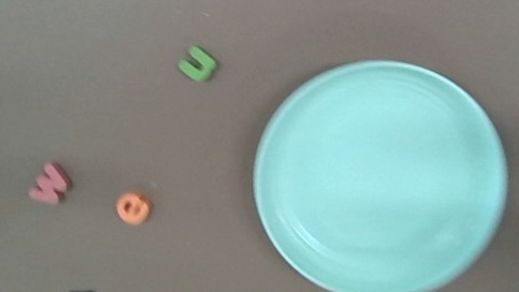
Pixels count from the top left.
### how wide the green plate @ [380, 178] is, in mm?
202mm

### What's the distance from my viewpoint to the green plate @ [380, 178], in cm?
47.2cm

